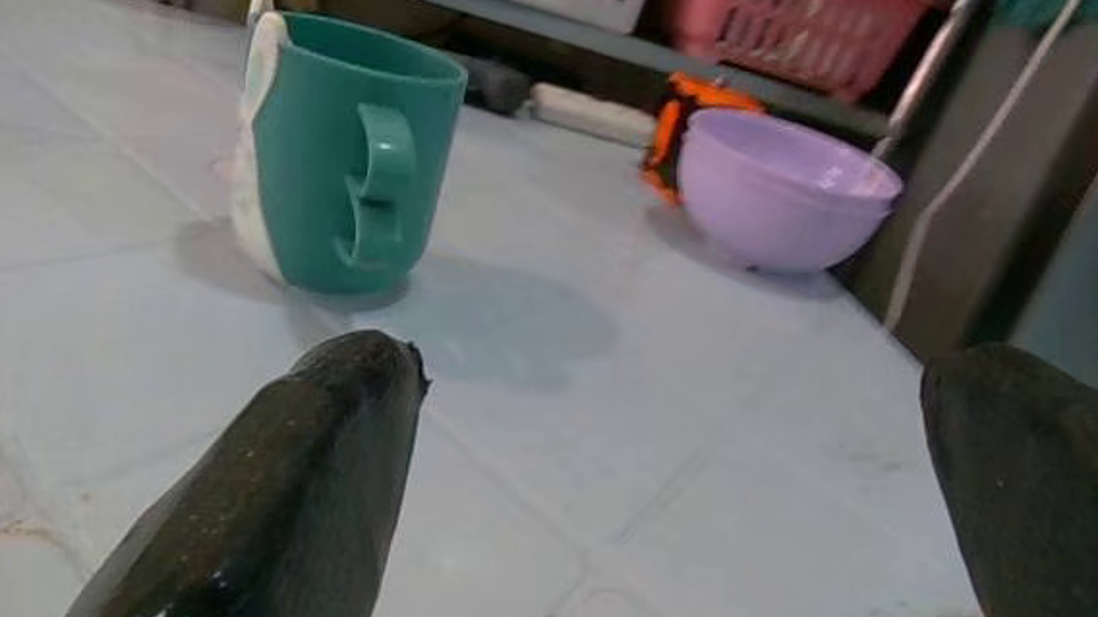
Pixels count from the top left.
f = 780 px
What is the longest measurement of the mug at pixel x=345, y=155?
The overall length of the mug at pixel x=345, y=155 works out to 0.110 m.
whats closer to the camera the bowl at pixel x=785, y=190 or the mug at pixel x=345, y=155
Out of the bowl at pixel x=785, y=190 and the mug at pixel x=345, y=155, closest to the camera is the mug.
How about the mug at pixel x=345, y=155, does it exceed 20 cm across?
No
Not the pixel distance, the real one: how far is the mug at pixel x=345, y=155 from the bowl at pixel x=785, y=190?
A straight line from the mug at pixel x=345, y=155 to the bowl at pixel x=785, y=190 would be 0.277 m long.
